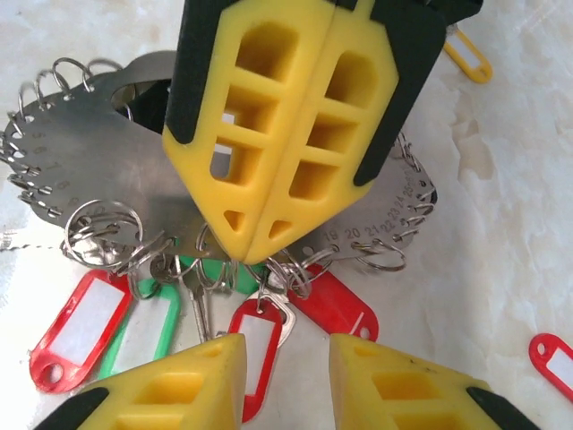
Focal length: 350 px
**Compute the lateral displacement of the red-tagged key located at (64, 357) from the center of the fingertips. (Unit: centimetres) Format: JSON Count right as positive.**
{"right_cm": -8.2}

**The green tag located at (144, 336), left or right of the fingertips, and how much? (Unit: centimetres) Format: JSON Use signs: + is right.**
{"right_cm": -5.7}

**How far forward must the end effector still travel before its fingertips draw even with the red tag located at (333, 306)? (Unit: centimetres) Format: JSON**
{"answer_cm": 5.5}

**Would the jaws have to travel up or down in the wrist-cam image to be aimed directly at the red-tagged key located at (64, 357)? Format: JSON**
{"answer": "down"}

